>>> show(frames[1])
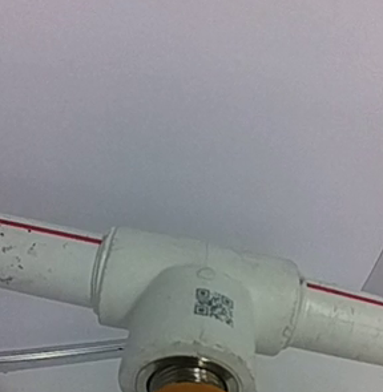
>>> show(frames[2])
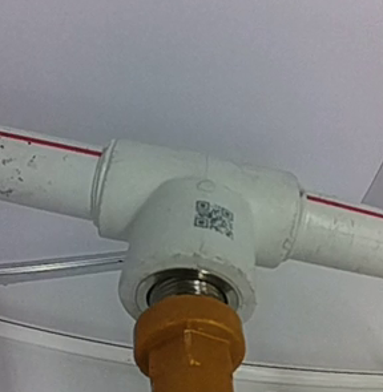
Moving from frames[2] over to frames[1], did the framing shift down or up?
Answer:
Up.
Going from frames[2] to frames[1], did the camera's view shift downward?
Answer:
No.
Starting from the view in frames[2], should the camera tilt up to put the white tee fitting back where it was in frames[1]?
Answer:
Yes.
